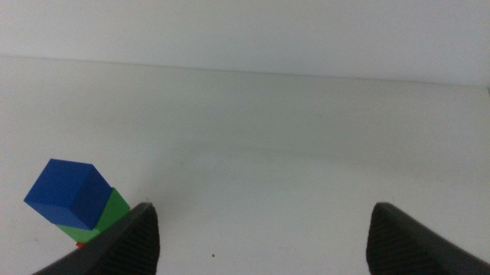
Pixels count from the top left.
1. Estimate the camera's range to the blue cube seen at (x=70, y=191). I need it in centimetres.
around 33.4 cm
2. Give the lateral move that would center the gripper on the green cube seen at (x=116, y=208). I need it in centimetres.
left 15.4 cm
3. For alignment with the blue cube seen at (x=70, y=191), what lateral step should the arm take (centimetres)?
left 17.5 cm
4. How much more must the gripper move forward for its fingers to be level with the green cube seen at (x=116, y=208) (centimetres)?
around 24.2 cm
